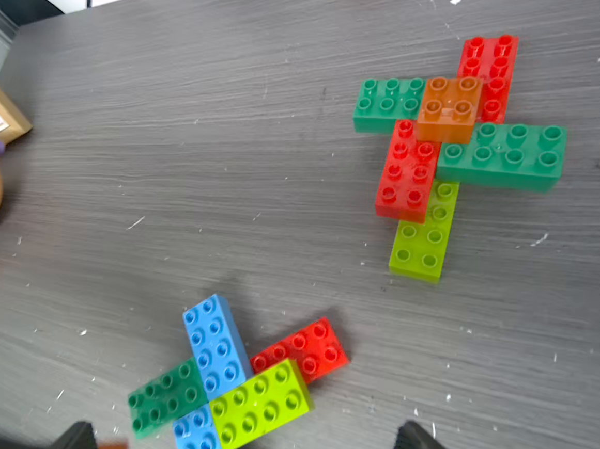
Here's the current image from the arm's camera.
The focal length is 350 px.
- If this photo were turned upside down, which would then appear lower in it: the lime brick at pixel (270, 399) or the orange brick at pixel (446, 119)?
- the orange brick
- Asked which side of the orange brick at pixel (446, 119) the lime brick at pixel (270, 399) is on, which answer would be a lie, left or right?
- right
- In a vertically flipped version of this photo, is the orange brick at pixel (446, 119) on the right or left?
- right
